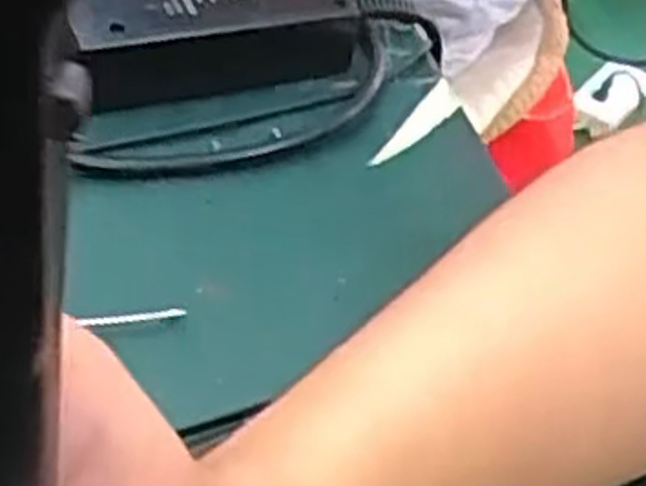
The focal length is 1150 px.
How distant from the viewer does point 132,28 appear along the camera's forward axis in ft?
1.364

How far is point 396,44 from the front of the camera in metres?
0.482

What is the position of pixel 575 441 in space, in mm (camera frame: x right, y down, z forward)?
(63, 49, 293)

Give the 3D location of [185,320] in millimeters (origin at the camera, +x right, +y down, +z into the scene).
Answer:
(-43, 24, 359)

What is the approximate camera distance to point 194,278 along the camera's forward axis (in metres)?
0.369

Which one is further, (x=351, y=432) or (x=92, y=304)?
(x=92, y=304)

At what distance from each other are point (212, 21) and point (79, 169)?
79mm

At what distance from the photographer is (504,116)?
88.6 centimetres

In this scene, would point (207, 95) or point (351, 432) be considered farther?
point (207, 95)

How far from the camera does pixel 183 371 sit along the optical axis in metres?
0.346

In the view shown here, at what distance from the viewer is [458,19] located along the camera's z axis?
83.0 cm

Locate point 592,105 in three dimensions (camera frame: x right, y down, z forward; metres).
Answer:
(0.391, -0.201, 1.692)

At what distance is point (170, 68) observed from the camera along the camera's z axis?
1.404 feet

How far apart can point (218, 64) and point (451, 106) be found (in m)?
0.105

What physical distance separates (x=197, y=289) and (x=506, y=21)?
58.5 cm

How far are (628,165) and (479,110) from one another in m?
0.528

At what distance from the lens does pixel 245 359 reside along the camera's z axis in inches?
13.98

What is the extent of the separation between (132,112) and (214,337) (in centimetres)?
10.6

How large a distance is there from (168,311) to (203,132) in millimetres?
90

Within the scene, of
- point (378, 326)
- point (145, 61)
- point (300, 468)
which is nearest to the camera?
point (300, 468)

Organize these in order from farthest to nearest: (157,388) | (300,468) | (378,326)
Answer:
(157,388) → (378,326) → (300,468)

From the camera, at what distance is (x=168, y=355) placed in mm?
349

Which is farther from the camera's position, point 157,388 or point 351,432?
point 157,388
